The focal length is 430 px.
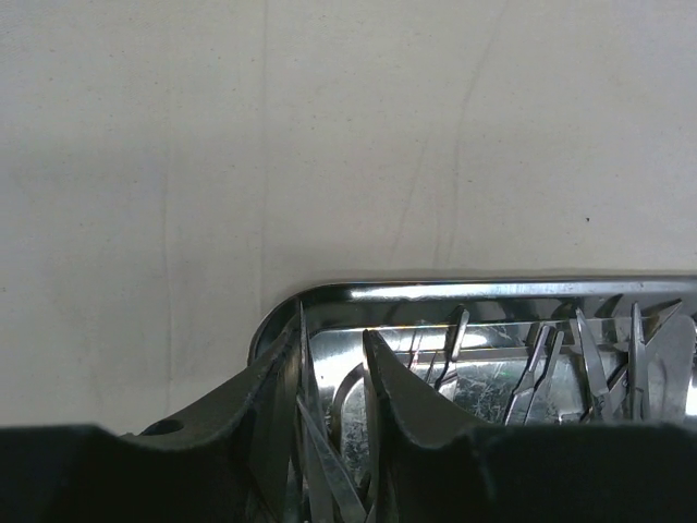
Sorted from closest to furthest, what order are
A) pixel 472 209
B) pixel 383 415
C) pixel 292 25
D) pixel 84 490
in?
pixel 84 490, pixel 383 415, pixel 292 25, pixel 472 209

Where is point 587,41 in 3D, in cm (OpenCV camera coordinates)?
(10.0, -9.6, 18.1)

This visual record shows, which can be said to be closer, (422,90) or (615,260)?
(422,90)

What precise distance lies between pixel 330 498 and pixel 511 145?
169 millimetres

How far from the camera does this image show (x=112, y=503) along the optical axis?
3.7 centimetres

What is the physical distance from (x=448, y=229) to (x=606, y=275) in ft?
0.268

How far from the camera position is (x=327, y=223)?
0.170 metres

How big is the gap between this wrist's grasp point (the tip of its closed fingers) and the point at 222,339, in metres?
0.050

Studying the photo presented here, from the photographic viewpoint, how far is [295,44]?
160 mm

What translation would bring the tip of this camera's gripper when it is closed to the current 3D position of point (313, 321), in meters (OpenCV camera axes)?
(-0.009, -0.001, 0.024)

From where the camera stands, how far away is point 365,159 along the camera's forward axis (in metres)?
0.169

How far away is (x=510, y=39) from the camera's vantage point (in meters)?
0.174

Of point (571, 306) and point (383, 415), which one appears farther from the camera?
point (571, 306)

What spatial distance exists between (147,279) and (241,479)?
116 millimetres

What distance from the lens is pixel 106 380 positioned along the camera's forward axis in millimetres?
165

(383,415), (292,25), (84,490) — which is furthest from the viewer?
(292,25)

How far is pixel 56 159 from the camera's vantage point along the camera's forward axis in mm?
151

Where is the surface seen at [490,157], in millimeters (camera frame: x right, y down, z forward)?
(57, -45, 179)

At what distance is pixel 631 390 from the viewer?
0.682 feet

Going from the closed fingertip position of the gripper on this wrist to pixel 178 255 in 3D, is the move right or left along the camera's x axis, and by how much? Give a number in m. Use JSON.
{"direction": "left", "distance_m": 0.060}

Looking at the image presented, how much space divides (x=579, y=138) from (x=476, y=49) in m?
0.061

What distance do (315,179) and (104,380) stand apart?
0.114m

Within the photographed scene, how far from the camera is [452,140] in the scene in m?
0.175

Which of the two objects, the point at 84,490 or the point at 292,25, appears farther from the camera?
the point at 292,25

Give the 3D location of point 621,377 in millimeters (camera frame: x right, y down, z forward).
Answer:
(130, 55, 206)

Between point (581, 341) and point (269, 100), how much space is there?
0.573ft

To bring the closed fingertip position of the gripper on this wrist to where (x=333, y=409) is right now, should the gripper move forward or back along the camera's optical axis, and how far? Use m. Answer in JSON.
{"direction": "forward", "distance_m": 0.032}
